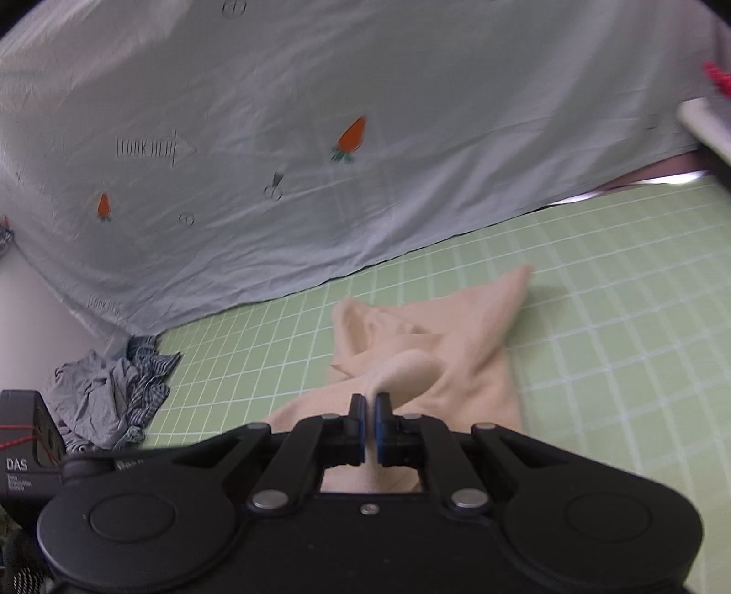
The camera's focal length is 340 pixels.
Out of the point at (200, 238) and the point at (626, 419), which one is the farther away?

The point at (200, 238).

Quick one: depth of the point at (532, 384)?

10.2 in.

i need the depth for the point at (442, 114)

14.6 in.

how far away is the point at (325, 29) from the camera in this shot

11.1 in.

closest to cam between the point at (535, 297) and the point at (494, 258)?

The point at (535, 297).

